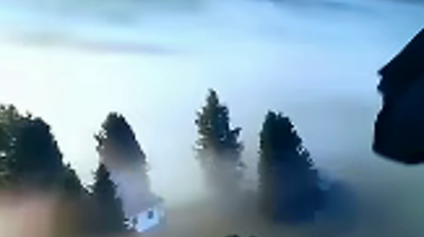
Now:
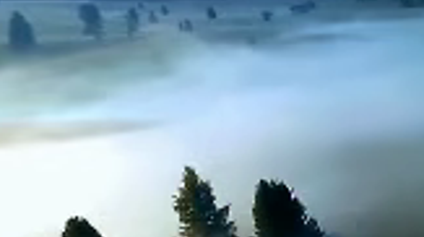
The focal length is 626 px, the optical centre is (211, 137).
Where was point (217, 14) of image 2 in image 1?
out of view
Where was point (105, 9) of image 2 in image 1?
out of view
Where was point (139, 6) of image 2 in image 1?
out of view
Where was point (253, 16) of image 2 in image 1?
out of view
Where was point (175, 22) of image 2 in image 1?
out of view
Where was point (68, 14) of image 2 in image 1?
out of view
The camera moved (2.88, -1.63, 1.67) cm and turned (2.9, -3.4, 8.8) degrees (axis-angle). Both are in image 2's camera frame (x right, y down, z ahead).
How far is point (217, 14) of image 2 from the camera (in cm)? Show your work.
Match in image 1: out of view, so can't triangulate
Depth by eye ~ 38.6 cm
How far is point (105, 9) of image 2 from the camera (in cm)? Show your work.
Match in image 1: out of view, so can't triangulate
Depth by eye ~ 34.9 cm
